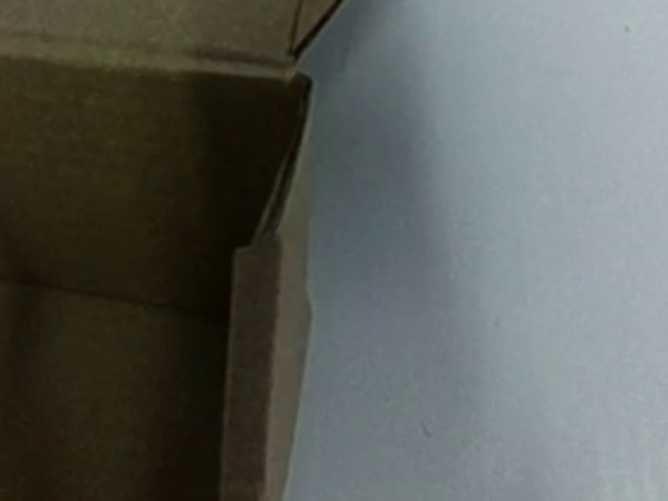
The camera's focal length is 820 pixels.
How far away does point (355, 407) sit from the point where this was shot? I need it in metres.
0.162 m
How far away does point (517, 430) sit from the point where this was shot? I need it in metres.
0.159 m
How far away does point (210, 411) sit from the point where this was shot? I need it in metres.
0.148 m
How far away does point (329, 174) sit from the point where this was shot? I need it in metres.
0.173 m
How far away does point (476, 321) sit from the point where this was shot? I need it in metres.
0.164 m
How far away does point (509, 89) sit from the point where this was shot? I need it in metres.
0.175 m
